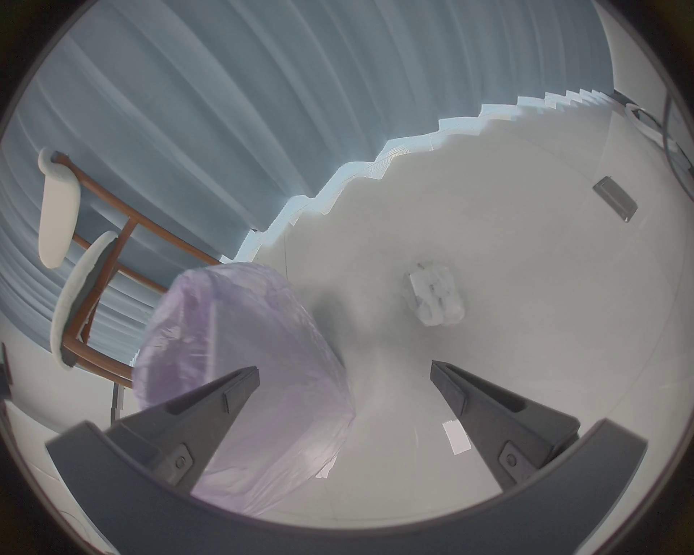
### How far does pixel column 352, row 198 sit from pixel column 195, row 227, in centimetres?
51.9 centimetres.

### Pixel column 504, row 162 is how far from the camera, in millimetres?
332 millimetres.

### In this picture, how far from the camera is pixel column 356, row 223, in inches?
18.0 inches.

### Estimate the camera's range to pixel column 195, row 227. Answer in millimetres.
502 millimetres.

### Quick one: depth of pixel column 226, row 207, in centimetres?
54.6 centimetres.

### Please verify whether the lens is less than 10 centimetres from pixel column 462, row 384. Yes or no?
Yes.

